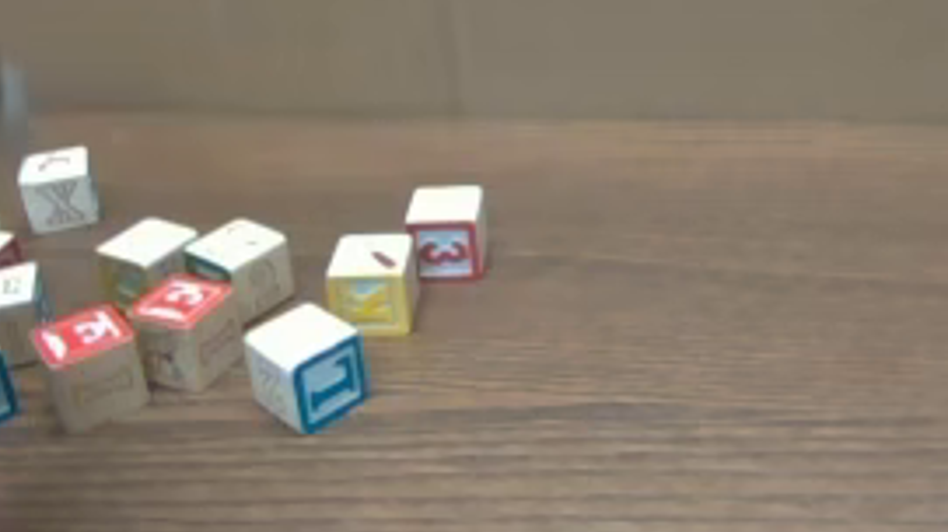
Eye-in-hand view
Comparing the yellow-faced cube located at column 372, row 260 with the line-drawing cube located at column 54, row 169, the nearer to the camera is the yellow-faced cube.
